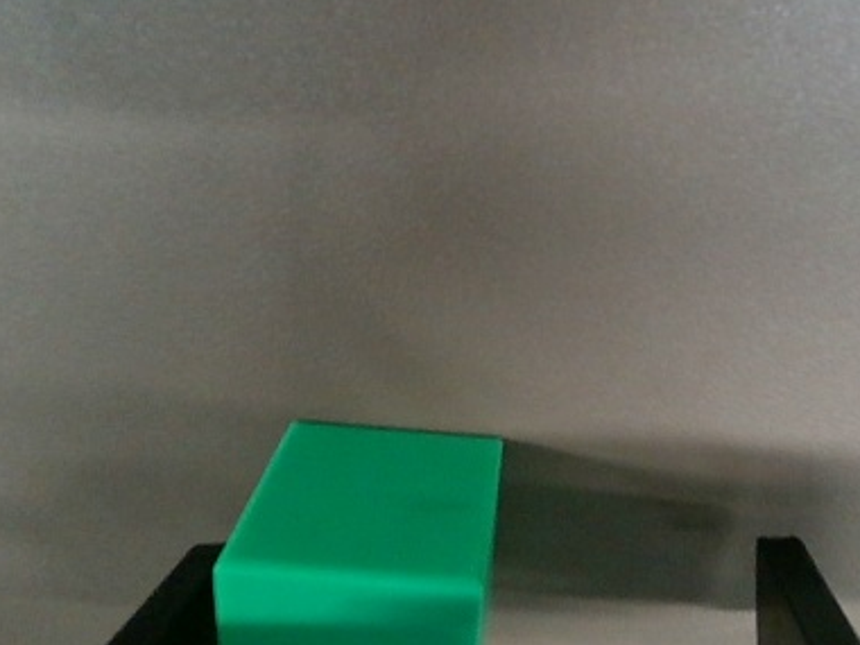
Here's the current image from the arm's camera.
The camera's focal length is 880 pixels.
the green cube at pixel (354,571) from gripper fingertips: 59 mm.
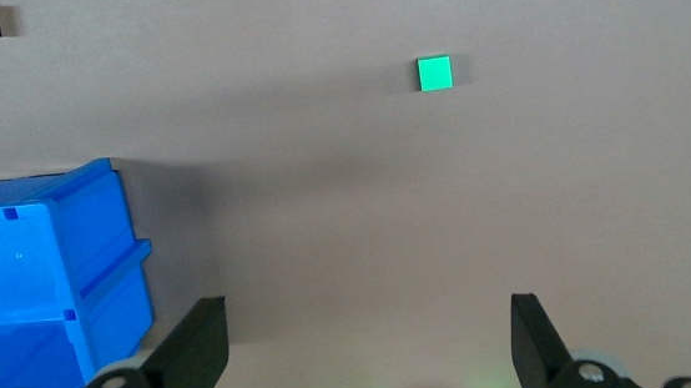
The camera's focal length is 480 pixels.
the green cube at pixel (433,69) from gripper fingertips: 409 mm.
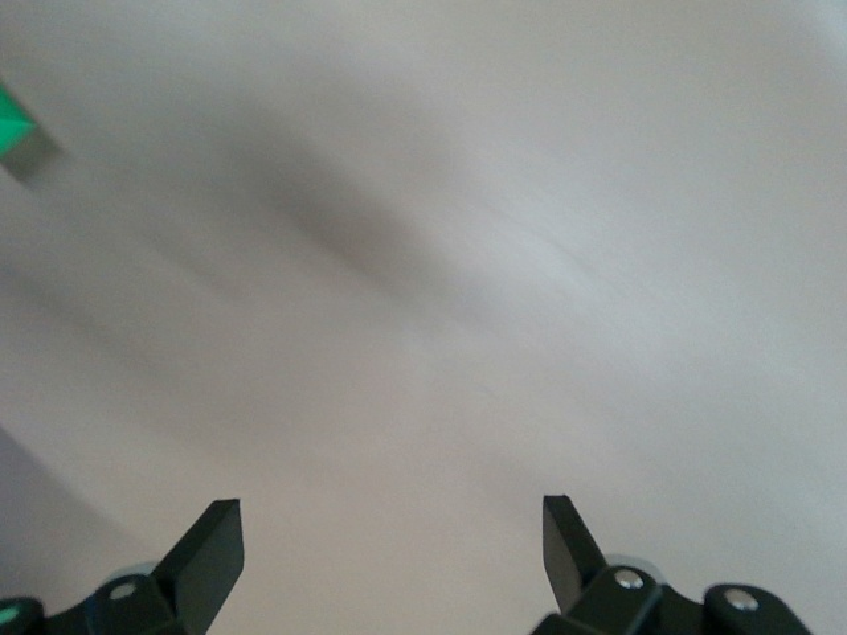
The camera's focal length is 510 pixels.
the green cube at pixel (21,122) from gripper fingertips: 308 mm.
